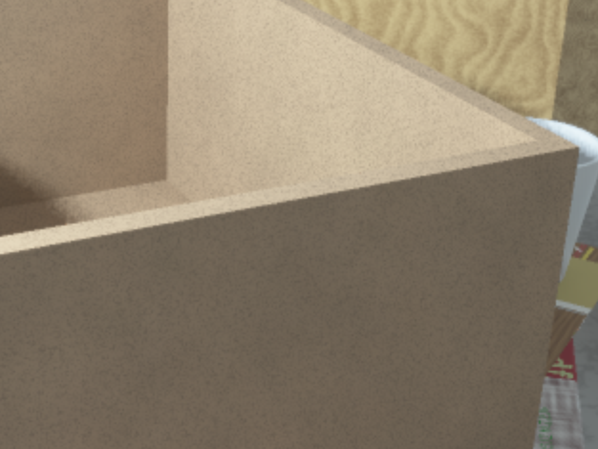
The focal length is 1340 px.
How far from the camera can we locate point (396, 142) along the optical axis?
675 mm

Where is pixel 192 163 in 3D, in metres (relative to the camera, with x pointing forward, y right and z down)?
(0.897, -0.071, -0.041)

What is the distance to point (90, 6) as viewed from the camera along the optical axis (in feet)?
2.816

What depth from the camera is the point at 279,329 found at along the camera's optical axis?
530 mm

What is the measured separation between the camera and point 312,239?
520mm

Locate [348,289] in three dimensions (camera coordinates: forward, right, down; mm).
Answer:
(540, 20, 26)

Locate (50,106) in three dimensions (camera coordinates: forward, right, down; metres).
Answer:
(0.872, -0.161, -0.076)

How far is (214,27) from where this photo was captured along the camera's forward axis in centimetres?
83.2

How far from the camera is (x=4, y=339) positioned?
0.468 meters

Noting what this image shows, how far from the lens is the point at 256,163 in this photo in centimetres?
81.3

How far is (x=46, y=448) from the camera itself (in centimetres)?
49.5

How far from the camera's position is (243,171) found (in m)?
0.831
